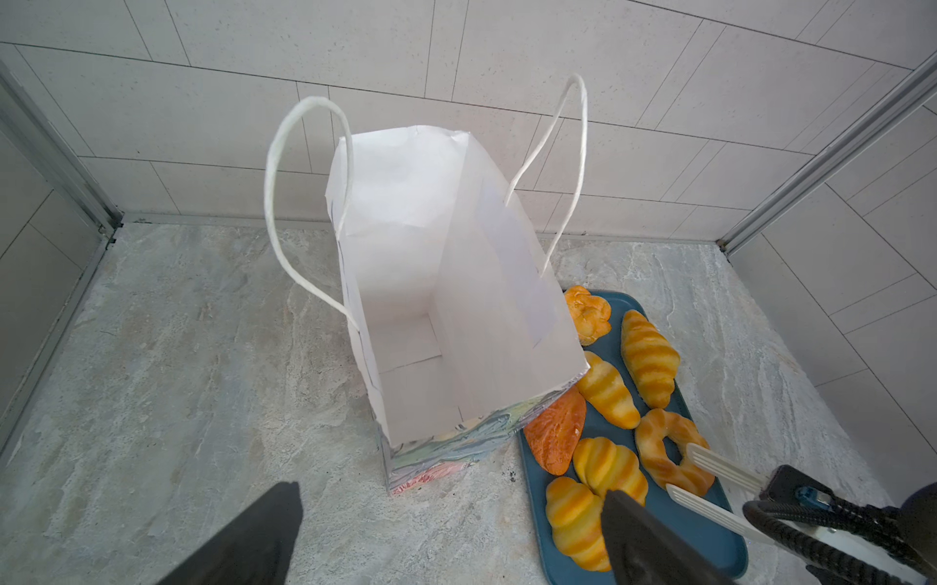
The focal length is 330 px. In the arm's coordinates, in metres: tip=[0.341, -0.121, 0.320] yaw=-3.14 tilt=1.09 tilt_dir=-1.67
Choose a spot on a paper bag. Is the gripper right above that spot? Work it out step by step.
Paper bag: at (501, 303)
Spot straight below the gripper: (390, 544)
Gap right in the image ≈ 0.071 m
Gap up in the image ≈ 0.159 m
Image right, in the arm's axes = (cos(yaw), sin(yaw)) = (cos(-3.14), sin(-3.14)) = (-1.000, -0.002)
Image up, in the arm's axes = (-sin(yaw), cos(yaw)) = (0.002, -1.000)
Move = gap right × image right + gap up × image up = 0.071 × (-1.000, -0.002) + 0.159 × (0.002, -1.000) = (-0.071, -0.159) m
New position = tip + move = (0.341, -0.121) + (-0.071, -0.159) = (0.270, -0.280) m
Length of the move = √((-0.071)² + (-0.159)²) = 0.174 m
Lined up (within 0.02 m)? 0.174 ≥ 0.02, so no
